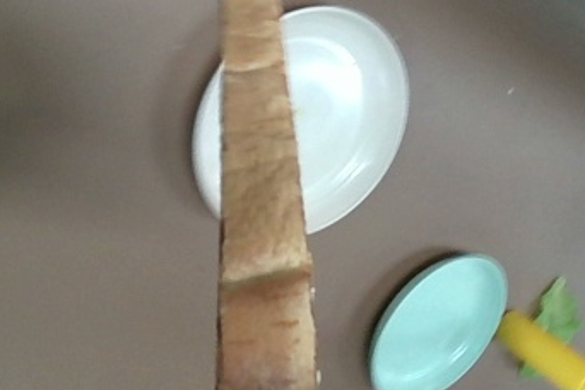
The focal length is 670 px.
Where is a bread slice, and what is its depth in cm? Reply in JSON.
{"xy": [265, 389], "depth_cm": 11.6}
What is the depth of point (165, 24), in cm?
47.2
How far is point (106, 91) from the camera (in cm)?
46.8
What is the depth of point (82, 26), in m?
0.440
